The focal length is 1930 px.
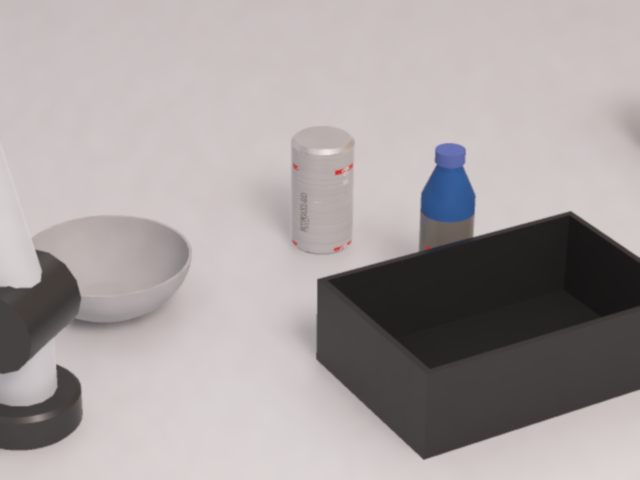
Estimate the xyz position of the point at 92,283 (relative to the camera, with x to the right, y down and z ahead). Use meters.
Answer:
(-0.231, 0.044, 1.959)

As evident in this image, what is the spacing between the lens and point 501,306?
1929 mm

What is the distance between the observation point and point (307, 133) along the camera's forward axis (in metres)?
2.005

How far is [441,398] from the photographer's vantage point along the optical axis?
5.499 ft

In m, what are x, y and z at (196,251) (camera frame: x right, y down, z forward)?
(-0.130, 0.012, 2.031)

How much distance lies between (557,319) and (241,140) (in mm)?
527

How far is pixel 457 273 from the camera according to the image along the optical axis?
6.167 ft

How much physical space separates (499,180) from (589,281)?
298 mm

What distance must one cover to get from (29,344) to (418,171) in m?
0.688

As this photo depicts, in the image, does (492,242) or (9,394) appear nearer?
(9,394)

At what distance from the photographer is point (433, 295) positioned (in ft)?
6.154

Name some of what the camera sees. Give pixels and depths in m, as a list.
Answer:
- bowl [119,263]: 1.979 m

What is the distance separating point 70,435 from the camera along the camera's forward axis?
5.659 feet

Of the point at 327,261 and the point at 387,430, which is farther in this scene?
the point at 327,261

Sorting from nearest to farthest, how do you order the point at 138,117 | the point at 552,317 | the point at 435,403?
the point at 435,403 < the point at 552,317 < the point at 138,117

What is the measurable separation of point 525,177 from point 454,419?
562 millimetres

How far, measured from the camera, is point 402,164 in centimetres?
222.2

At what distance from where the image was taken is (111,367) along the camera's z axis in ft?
5.992
